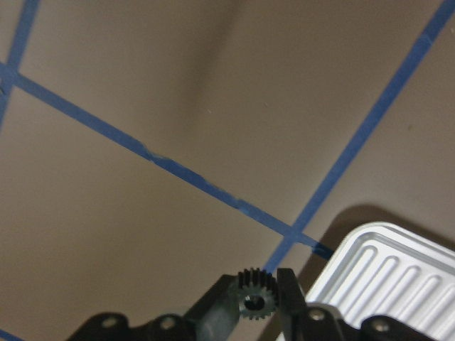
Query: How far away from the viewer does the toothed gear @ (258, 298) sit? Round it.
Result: Close to 14 centimetres.
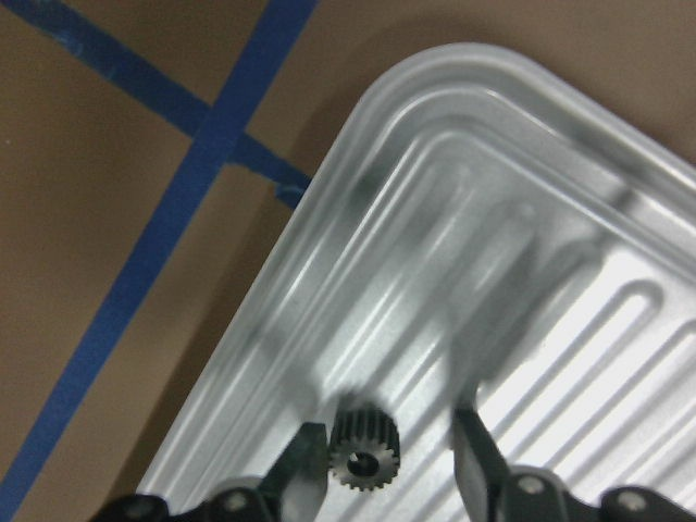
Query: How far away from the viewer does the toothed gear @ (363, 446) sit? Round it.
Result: Close to 15 centimetres.
